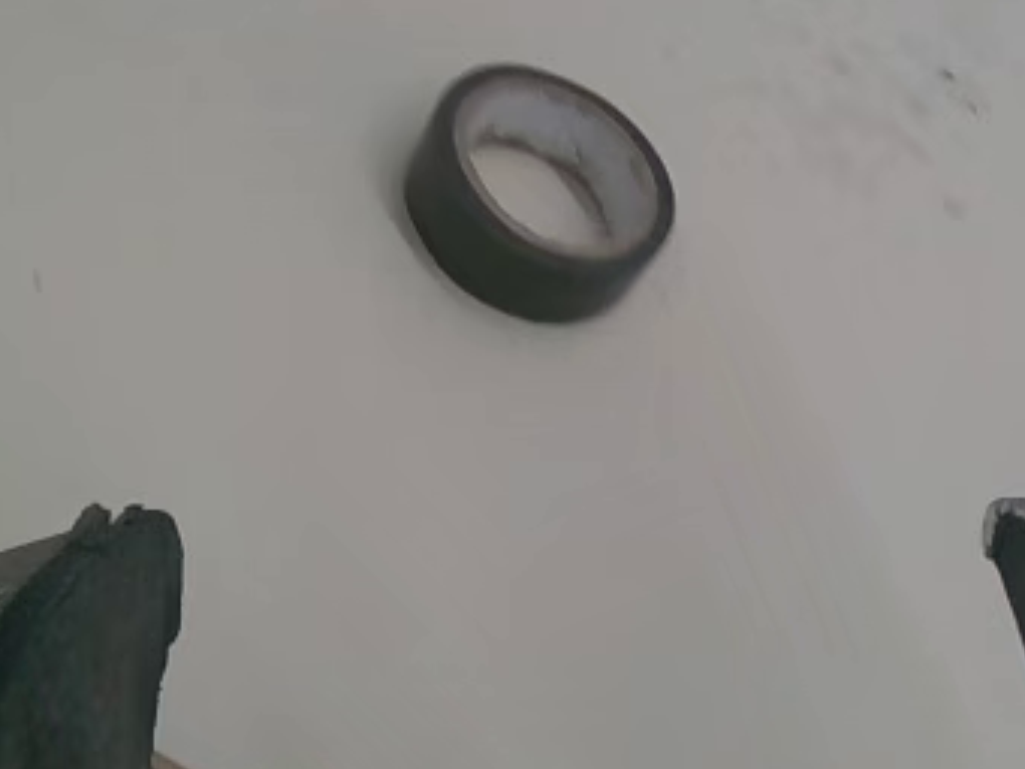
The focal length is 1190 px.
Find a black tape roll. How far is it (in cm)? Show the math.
Position in the image: (526, 110)
Edge pixels: (424, 139), (653, 254)
Apparent size = √((653 − 424)² + (254 − 139)²) = 256 px
Real size ≈ 4.8 cm
Distance = focal length × real size / apparent size = 1190 × 4.8 / 256 = 22.3 cm
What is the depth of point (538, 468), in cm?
20.8
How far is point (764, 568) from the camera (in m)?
0.215
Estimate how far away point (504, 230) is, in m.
0.216
